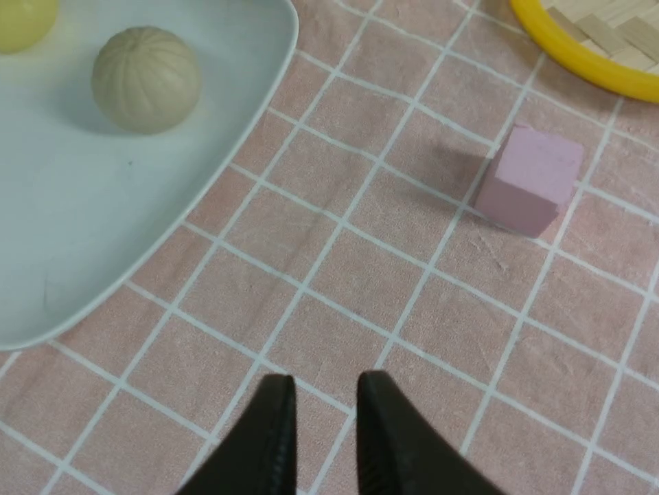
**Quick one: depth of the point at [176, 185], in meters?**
0.310

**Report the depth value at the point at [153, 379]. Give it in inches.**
10.9

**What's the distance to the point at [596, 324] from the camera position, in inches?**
11.8

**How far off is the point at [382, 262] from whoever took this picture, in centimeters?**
30.7

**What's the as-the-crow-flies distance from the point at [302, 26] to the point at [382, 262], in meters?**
0.151

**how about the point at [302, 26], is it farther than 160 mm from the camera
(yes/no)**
yes

